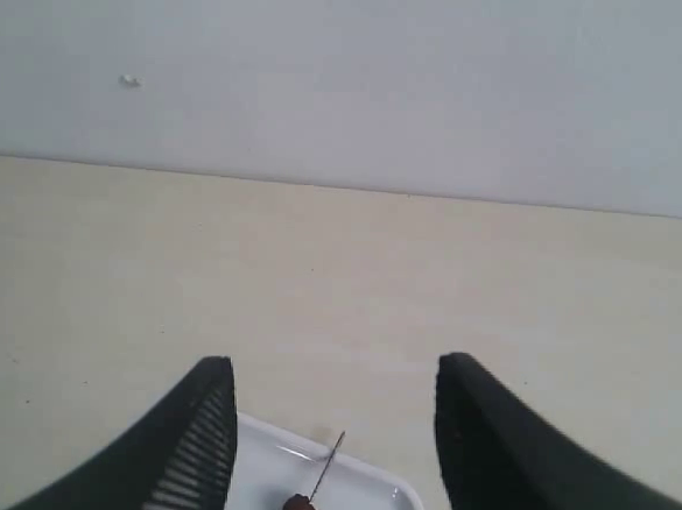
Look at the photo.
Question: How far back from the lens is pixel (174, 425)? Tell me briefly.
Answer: I'd estimate 3.5 inches.

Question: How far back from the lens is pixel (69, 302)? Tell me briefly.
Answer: I'd estimate 21.7 inches.

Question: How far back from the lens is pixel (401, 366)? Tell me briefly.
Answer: I'd estimate 18.2 inches.

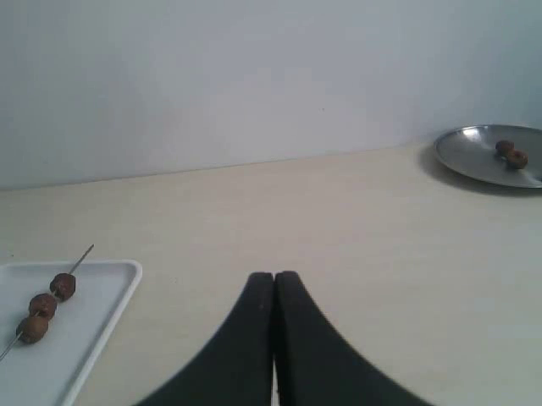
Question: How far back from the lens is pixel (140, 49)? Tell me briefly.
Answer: I'd estimate 23.8 inches.

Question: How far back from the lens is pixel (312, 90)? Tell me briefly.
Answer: I'd estimate 25.0 inches.

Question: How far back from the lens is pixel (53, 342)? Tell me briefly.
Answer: I'd estimate 15.1 inches.

